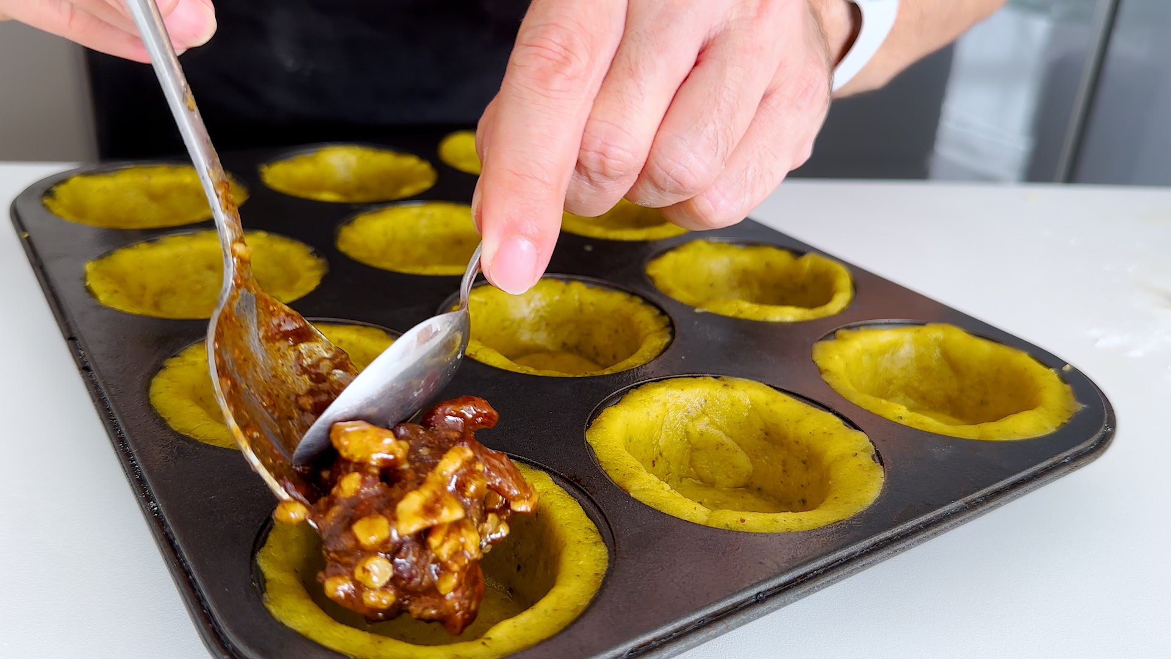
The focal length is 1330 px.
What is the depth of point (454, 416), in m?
0.257
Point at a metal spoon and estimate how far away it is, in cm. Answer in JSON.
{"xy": [401, 374], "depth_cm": 25.5}
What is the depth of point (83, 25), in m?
0.332
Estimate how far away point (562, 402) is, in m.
0.298
